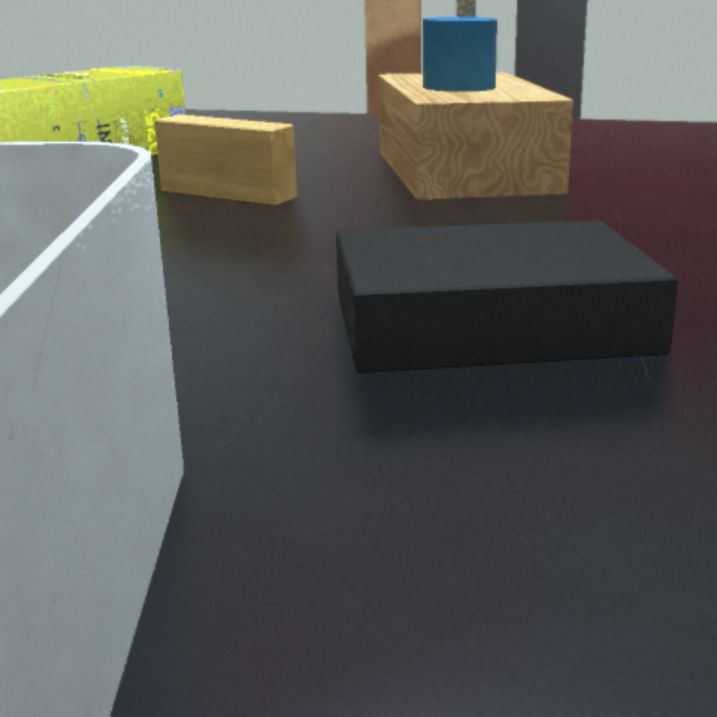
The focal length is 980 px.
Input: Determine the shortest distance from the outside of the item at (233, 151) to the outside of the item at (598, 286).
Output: about 15.2 centimeters
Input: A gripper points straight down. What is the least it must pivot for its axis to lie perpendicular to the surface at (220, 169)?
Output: about 90°
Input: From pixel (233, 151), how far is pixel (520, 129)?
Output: about 14.8 centimeters
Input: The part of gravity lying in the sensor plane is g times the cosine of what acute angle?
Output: about 22°
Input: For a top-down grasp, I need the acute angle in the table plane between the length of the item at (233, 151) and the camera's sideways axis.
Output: about 30°
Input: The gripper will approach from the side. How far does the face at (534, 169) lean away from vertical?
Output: about 0°
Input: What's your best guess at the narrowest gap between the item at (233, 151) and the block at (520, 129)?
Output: about 6.2 centimeters
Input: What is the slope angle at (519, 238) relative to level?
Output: about 0°
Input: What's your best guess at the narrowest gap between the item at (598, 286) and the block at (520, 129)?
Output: about 15.6 centimeters
